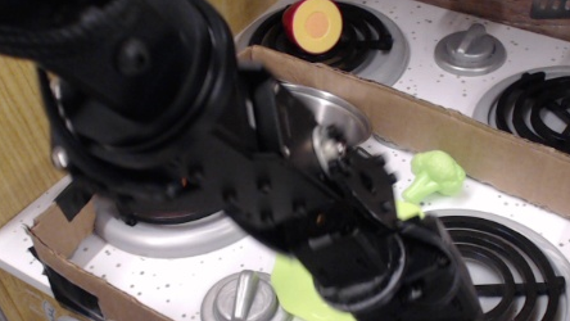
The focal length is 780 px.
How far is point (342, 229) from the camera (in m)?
0.28
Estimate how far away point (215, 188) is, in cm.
22.0
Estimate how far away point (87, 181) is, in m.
0.21
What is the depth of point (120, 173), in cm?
19.4
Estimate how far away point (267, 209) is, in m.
0.24
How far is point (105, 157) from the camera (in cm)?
19.2
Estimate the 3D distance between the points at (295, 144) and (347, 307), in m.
0.10
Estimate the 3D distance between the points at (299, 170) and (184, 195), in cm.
3.5
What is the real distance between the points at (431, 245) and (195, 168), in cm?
12.6
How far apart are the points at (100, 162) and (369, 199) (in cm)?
11.1
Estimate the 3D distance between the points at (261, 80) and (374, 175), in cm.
7.7
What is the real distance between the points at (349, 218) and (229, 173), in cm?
7.9
